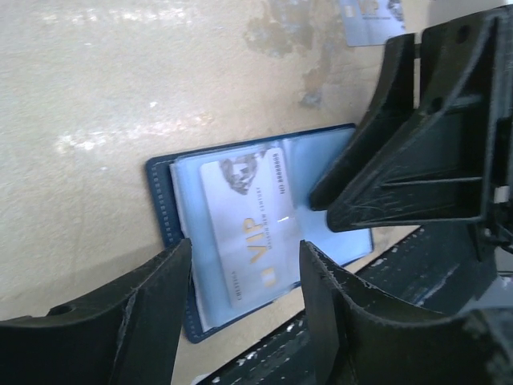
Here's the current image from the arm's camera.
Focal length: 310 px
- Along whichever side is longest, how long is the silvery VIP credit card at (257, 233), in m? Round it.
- 0.09 m
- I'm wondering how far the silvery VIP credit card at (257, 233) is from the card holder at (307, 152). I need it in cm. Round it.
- 6 cm
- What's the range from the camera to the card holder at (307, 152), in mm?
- 208 mm
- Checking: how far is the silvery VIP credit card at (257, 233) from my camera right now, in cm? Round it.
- 19 cm
